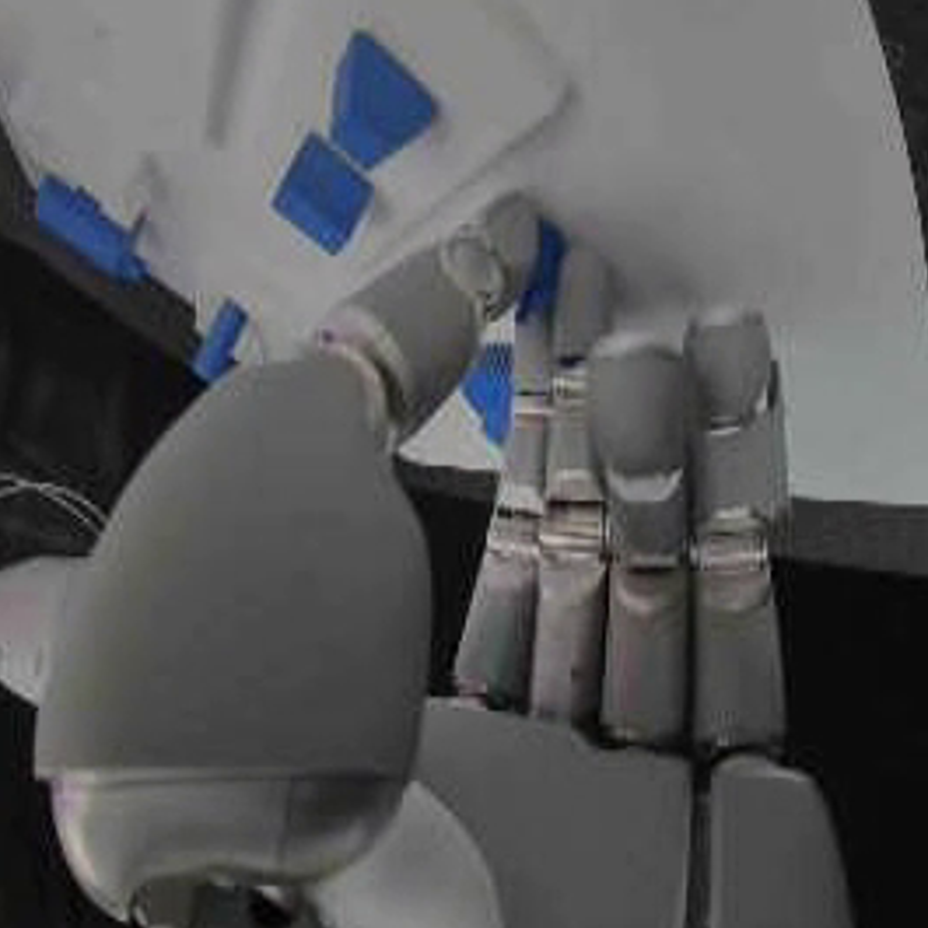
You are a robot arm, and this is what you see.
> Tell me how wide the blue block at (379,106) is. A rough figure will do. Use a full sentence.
The breadth of the blue block at (379,106) is about 18 mm.
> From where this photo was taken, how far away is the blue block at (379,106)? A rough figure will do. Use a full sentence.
From the lens, the blue block at (379,106) is about 84 mm away.
